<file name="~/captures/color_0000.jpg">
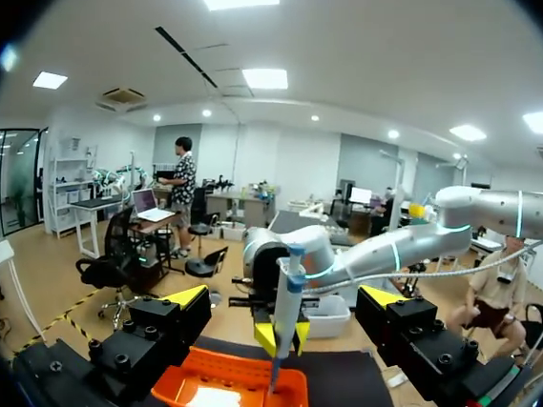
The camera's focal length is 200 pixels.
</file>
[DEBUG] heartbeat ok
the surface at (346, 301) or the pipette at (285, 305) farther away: surface at (346, 301)
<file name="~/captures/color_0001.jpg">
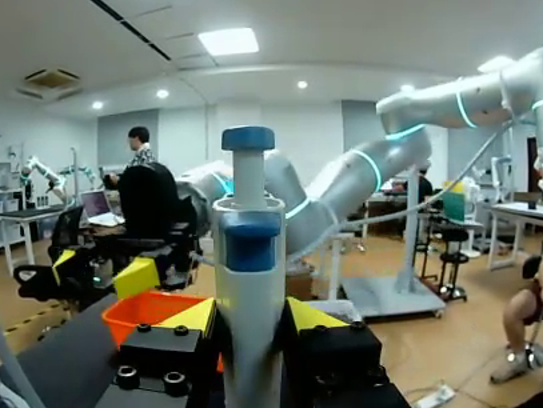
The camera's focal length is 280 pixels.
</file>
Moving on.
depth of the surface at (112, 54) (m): 2.63
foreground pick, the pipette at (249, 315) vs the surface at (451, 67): pipette at (249, 315)
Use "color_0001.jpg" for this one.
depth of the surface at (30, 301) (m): 1.76
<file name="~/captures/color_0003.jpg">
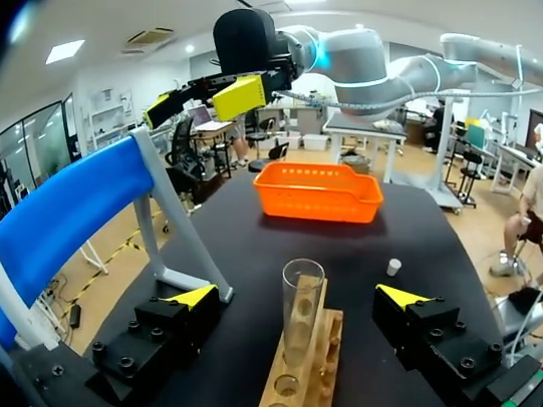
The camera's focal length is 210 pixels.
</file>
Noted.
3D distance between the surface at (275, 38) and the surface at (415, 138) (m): 5.19
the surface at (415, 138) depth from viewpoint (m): 3.95
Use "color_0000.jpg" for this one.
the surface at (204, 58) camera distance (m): 1.92
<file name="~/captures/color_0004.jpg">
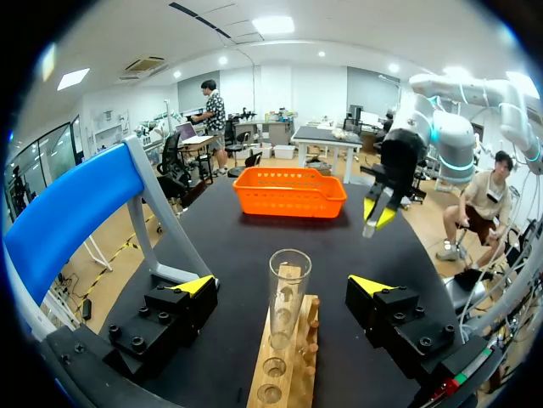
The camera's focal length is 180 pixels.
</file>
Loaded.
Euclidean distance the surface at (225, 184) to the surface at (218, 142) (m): 2.14
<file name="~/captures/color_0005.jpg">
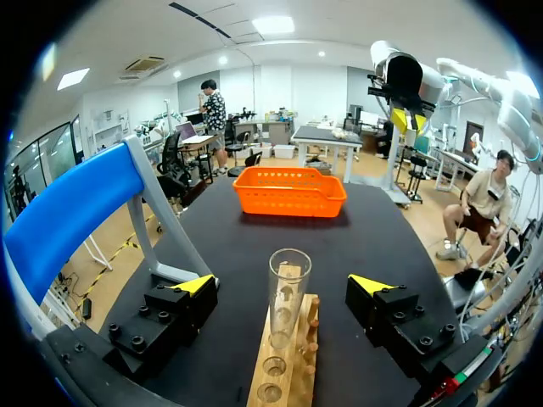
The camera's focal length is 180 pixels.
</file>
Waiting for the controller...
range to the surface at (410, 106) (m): 0.22
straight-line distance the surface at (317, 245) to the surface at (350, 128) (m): 4.30
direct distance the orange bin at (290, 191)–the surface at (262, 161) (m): 3.09
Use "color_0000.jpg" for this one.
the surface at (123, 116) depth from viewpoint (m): 3.50
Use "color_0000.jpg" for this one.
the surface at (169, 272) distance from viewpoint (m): 2.14
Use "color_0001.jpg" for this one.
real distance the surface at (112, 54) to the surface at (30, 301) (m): 2.88
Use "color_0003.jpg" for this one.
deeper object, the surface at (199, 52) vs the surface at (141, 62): surface at (199, 52)
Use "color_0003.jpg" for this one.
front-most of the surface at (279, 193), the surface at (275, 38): surface at (275, 38)
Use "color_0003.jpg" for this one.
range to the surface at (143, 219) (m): 0.28
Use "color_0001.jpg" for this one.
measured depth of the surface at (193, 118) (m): 5.28
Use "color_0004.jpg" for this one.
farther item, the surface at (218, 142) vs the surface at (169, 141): surface at (218, 142)
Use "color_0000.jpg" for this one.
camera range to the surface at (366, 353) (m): 0.42
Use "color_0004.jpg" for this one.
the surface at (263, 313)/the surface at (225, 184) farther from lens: surface at (225, 184)
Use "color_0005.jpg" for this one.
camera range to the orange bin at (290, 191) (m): 0.43
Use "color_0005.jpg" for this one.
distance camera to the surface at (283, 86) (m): 3.90
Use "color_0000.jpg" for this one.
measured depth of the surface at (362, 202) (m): 4.66
